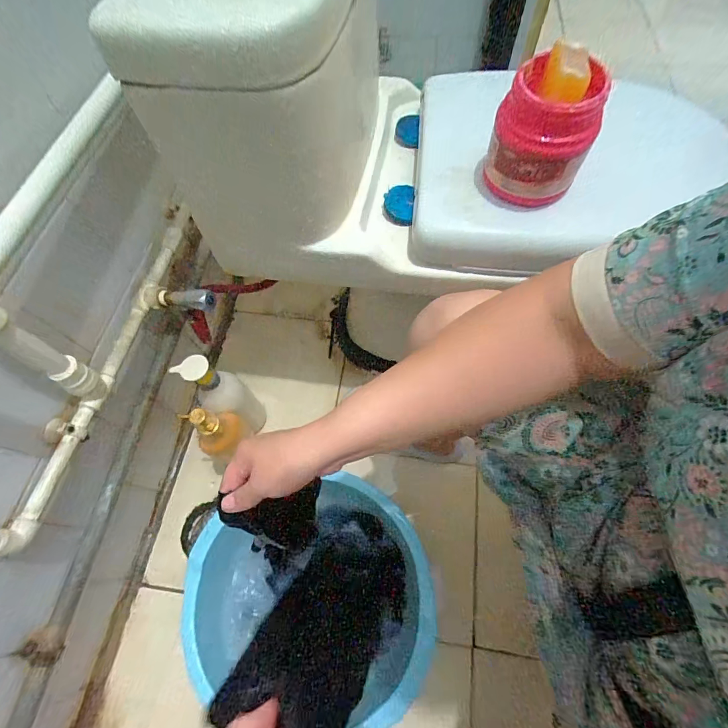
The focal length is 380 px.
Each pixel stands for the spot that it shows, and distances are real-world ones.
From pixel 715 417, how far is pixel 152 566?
33.12 inches

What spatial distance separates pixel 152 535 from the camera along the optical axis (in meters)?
0.715

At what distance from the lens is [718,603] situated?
8.72 inches

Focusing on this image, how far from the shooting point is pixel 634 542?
1.008 ft

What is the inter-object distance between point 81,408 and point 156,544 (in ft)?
1.148

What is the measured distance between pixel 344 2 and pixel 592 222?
1.705 ft

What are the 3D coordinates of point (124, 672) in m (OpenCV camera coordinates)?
(-0.397, 0.511, 0.628)

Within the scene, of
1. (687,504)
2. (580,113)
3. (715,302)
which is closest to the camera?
(715,302)

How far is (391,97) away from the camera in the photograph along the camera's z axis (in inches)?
22.42

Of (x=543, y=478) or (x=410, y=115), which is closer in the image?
(x=543, y=478)

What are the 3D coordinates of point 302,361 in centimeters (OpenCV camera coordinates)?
(-14.2, -0.7, 86.7)

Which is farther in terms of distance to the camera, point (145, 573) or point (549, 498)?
point (145, 573)

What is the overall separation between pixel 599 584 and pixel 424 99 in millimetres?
635

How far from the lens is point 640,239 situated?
24.1cm

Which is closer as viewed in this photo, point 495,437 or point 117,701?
point 495,437

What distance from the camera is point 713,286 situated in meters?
0.210

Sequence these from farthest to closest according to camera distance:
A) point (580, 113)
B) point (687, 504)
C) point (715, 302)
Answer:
point (580, 113), point (687, 504), point (715, 302)

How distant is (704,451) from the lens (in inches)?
9.13

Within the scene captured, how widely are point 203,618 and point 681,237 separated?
74.3 centimetres

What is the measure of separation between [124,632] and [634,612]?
76.7cm

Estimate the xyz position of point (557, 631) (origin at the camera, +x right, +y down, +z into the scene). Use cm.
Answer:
(18.6, 25.7, 36.5)

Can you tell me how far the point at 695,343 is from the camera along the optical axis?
227 mm

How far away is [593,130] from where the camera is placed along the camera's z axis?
1.169 ft
